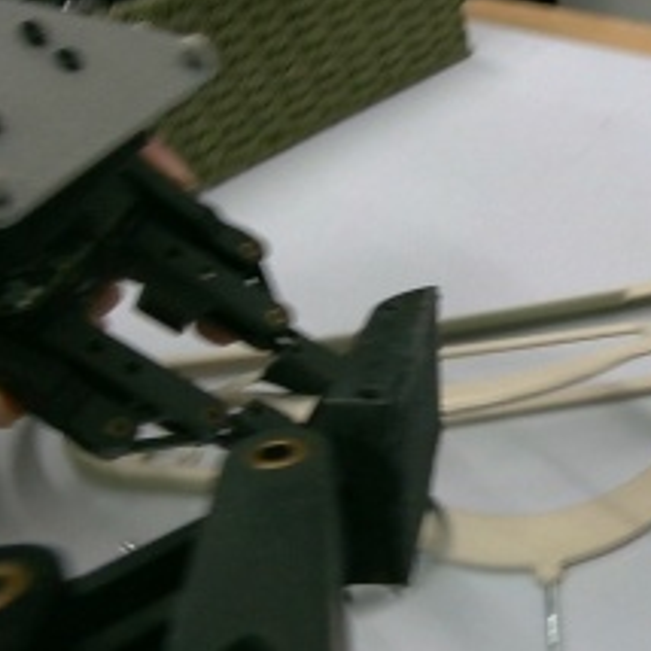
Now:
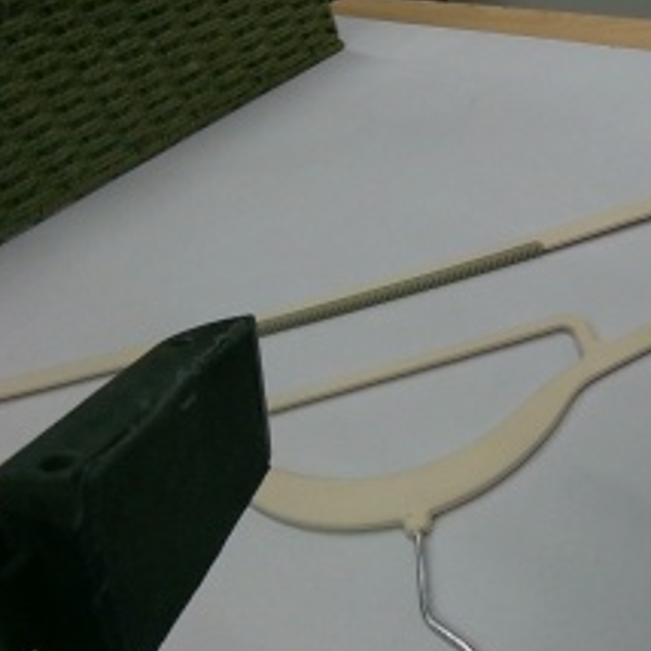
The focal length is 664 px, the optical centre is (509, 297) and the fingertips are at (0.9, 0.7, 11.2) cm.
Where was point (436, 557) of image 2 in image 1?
[565, 608]
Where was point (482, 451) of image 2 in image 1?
[613, 505]
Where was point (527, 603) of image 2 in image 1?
out of view
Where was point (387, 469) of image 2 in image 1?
[518, 509]
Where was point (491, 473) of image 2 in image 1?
[624, 530]
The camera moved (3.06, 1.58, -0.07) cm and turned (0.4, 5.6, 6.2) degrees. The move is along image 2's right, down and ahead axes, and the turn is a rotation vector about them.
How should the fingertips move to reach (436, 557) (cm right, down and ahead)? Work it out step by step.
In image 1: (565, 608)
Lens distortion: small
Without the rotation = (565, 608) rotated by (-0.4, -5.6, -6.2) degrees = (534, 607)
Shift in x = 534 - 436 = 98 px
Pixels from centre = 534 - 509 = 25 px
Depth = (focal length * move right - pixels from centre * move ahead) / shift = (664 * 3.06 - 25 * (-0.07)) / 98 = (2031.84 - (-1.75)) / 98 = 2033.59 / 98 = 20.8 cm
Right of the camera = (x - centre x) * depth / focal length = (436 - 509) * 20.8 / 664 = -2.3 cm
Down from the camera = (y - centre y) * depth / focal length = (557 - 297) * 20.8 / 664 = 8.1 cm
Offset = (right, down, depth) - fingertips = (-2.3, 8.1, 20.8) - (0.9, 0.7, 11.2) = (-3.2, 7.4, 9.6) cm
Between the fingers? no
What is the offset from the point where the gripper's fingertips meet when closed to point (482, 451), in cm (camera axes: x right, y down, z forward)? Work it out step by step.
In image 1: (613, 505)
Lens distortion: small
Without the rotation = (613, 505) rotated by (-0.4, -5.6, -6.2) degrees = (569, 499)
Shift in x = 569 - 482 = 87 px
Pixels from centre = 569 - 509 = 60 px
Depth = (focal length * move right - pixels from centre * move ahead) / shift = (664 * 3.06 - 60 * (-0.07)) / 87 = (2031.84 - (-4.2)) / 87 = 2036.04 / 87 = 23.4 cm
Right of the camera = (x - centre x) * depth / focal length = (482 - 509) * 23.4 / 664 = -1.0 cm
Down from the camera = (y - centre y) * depth / focal length = (451 - 297) * 23.4 / 664 = 5.4 cm
Offset = (right, down, depth) - fingertips = (-1.0, 5.4, 23.4) - (0.9, 0.7, 11.2) = (-1.9, 4.7, 12.2) cm
Between the fingers? no
